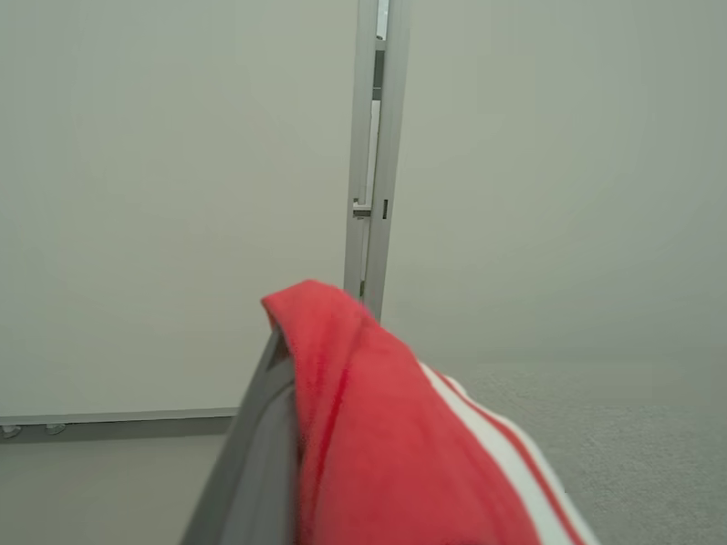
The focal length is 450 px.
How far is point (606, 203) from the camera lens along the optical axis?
0.885m

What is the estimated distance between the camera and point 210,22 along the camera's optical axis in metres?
0.638

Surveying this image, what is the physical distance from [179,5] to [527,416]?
2.310ft

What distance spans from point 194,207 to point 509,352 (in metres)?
0.667

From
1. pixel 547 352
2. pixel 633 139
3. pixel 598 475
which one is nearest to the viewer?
pixel 598 475

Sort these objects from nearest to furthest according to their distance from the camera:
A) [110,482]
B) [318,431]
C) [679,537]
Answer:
[318,431] → [679,537] → [110,482]

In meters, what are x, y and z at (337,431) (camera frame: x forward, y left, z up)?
(0.076, 0.005, -0.027)

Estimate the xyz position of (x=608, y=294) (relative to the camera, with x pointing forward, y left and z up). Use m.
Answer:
(0.956, -0.481, -0.044)

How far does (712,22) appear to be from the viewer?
0.812m

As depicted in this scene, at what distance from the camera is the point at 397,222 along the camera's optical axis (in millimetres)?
814

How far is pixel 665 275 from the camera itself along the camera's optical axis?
38.06 inches

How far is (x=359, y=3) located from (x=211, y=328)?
1.963 ft

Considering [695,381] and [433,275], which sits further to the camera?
[433,275]

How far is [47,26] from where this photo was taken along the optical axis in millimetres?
584

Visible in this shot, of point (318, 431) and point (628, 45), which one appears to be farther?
point (628, 45)

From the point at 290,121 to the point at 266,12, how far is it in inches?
6.43

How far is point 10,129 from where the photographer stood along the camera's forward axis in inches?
24.24

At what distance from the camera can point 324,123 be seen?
728 mm

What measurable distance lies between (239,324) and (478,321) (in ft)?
1.515

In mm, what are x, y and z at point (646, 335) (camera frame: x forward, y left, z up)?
(1011, -582, -132)

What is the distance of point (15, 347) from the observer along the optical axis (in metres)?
0.725

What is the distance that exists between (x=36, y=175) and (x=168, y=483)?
57.4 cm

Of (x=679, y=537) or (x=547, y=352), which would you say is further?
(x=547, y=352)
